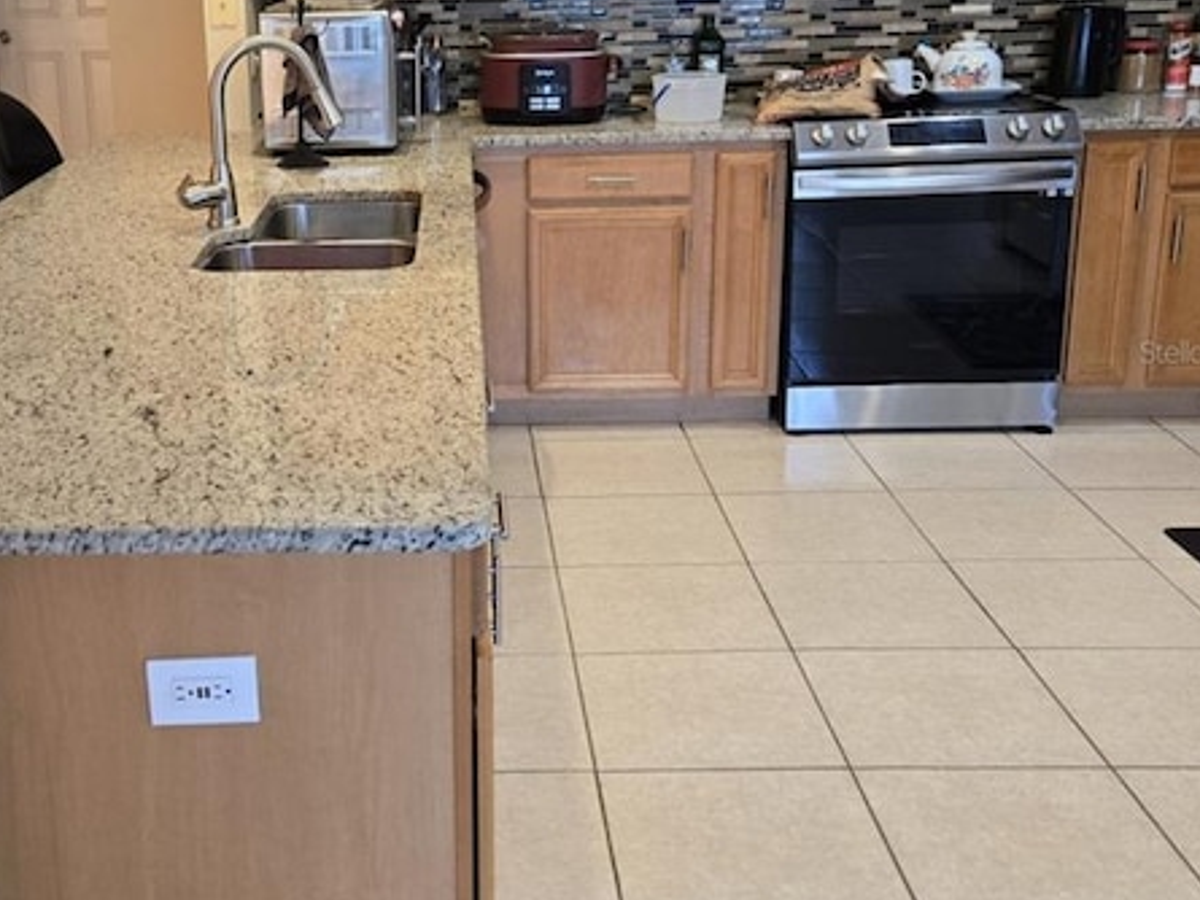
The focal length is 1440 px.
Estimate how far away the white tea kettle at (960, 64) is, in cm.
404.3
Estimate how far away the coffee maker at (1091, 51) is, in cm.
417.6
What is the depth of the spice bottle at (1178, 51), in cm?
418.4
